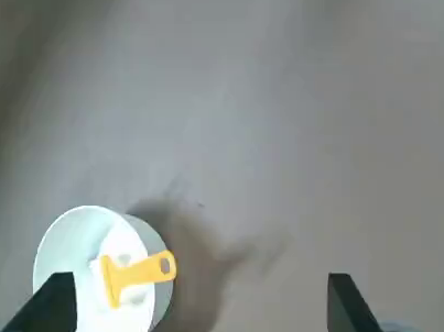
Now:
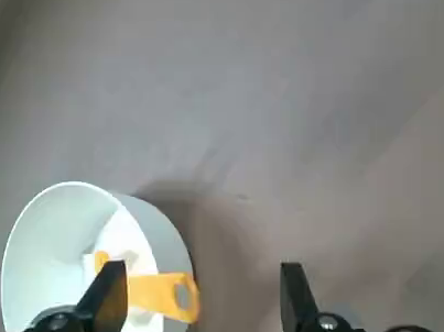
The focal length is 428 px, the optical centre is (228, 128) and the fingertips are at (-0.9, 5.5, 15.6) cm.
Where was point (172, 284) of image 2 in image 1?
[160, 258]
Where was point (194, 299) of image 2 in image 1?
[173, 263]
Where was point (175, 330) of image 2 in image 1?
[162, 295]
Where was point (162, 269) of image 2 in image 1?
[151, 253]
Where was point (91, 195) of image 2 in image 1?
[98, 213]
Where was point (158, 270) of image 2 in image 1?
[148, 255]
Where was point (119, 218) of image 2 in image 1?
[116, 229]
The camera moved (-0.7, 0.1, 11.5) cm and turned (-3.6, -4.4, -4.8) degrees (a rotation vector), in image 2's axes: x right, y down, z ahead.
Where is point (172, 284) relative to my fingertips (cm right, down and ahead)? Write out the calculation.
Same point in image 1: (160, 258)
Lens distortion: small
With the camera's turn undone = (160, 258) rotated by (3.6, 4.4, 4.8) degrees = (185, 223)
Disparity in y = 223 - 284 = -61 px
Pixels from centre = 223 - 128 = 95 px
Depth = (focal length * move down - pixels from centre * move ahead) / disparity = (428 * 0.1 - 95 * 11.5) / (-61) = (42.8 - 1092.5) / (-61) = -1049.7 / (-61) = 17.2 cm
Right of the camera = (x - centre x) * depth / focal length = (172 - 228) * 17.2 / 428 = -2.3 cm
Down from the camera = (y - centre y) * depth / focal length = (284 - 128) * 17.2 / 428 = 6.3 cm
Offset = (right, down, depth) - fingertips = (-2.3, 6.3, 17.2) - (-0.9, 5.5, 15.6) = (-1.4, 0.8, 1.6) cm
Is that point where the fingertips would close? no
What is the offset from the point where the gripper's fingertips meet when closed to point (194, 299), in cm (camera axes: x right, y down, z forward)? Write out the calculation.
Same point in image 1: (173, 263)
Lens distortion: small
With the camera's turn undone = (173, 263) rotated by (3.6, 4.4, 4.8) degrees = (197, 230)
Disparity in y = 230 - 299 = -69 px
Pixels from centre = 230 - 128 = 102 px
Depth = (focal length * move down - pixels from centre * move ahead) / disparity = (428 * 0.1 - 102 * 11.5) / (-69) = (42.8 - 1173) / (-69) = -1130.2 / (-69) = 16.4 cm
Right of the camera = (x - centre x) * depth / focal length = (194 - 228) * 16.4 / 428 = -1.3 cm
Down from the camera = (y - centre y) * depth / focal length = (299 - 128) * 16.4 / 428 = 6.6 cm
Offset = (right, down, depth) - fingertips = (-1.3, 6.6, 16.4) - (-0.9, 5.5, 15.6) = (-0.4, 1.1, 0.8) cm
Is that point where the fingertips would close? maybe
